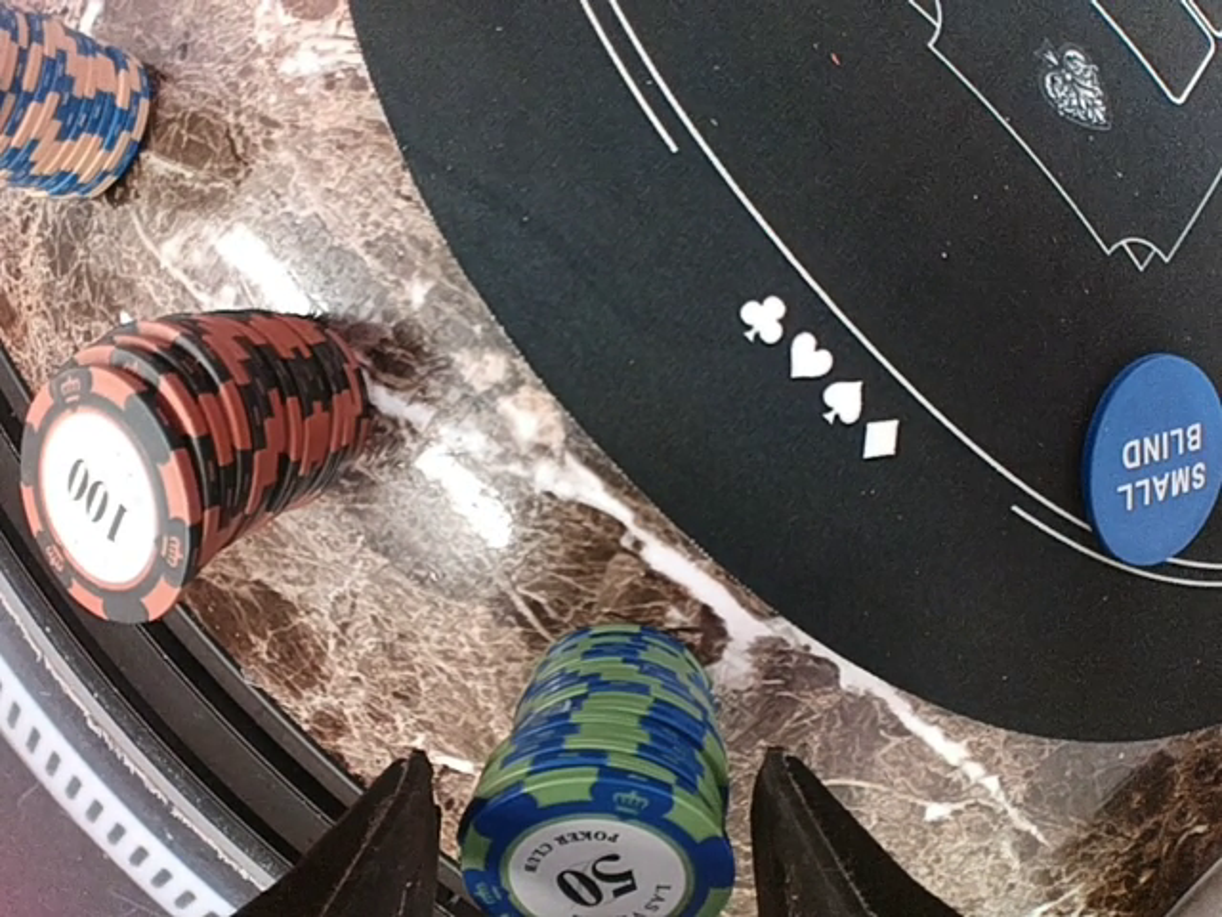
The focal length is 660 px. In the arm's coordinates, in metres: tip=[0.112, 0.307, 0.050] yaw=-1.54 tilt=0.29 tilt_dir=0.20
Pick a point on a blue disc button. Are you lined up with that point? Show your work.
Blue disc button: at (1152, 469)
Spot straight below the gripper: (596, 792)
Error right in the image: about 0.122 m
Error up in the image: about 0.045 m
Image right, in the arm's axes = (cos(yaw), sin(yaw)) = (cos(-1.54), sin(-1.54)) = (0.031, -1.000)
Image up, in the arm's axes = (-sin(yaw), cos(yaw)) = (1.000, 0.031)
Move = error right * image right + error up * image up = 0.122 * (0.031, -1.000) + 0.045 * (1.000, 0.031) = (0.049, -0.121) m
New position = tip + move = (0.112, 0.307) + (0.049, -0.121) = (0.161, 0.186) m
Length of the move = sqrt(0.049^2 + (-0.121)^2) = 0.131 m
Lined up (within 0.02 m)? 0.131 >= 0.02, so no
